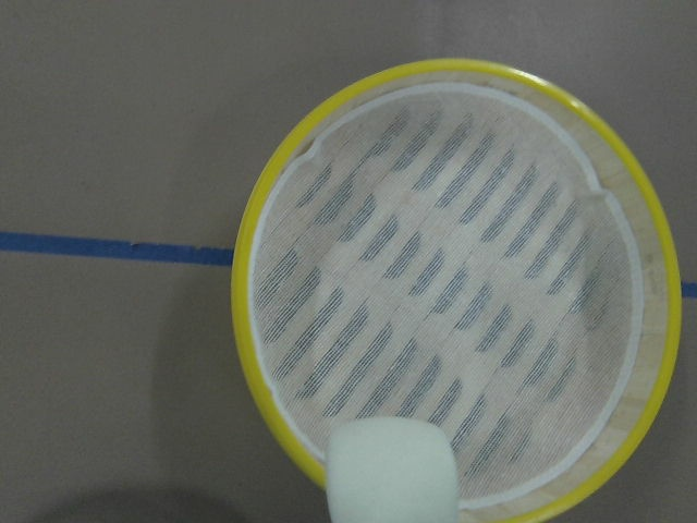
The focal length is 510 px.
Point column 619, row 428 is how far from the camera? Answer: 25.6cm.
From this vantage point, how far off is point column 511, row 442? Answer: 26.2cm.
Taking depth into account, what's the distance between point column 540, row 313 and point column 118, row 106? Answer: 26.3cm.
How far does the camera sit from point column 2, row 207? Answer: 26.7cm.
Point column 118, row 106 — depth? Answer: 28.4cm.
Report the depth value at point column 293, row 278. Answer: 25.6cm.
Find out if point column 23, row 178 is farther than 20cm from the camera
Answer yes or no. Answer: Yes.
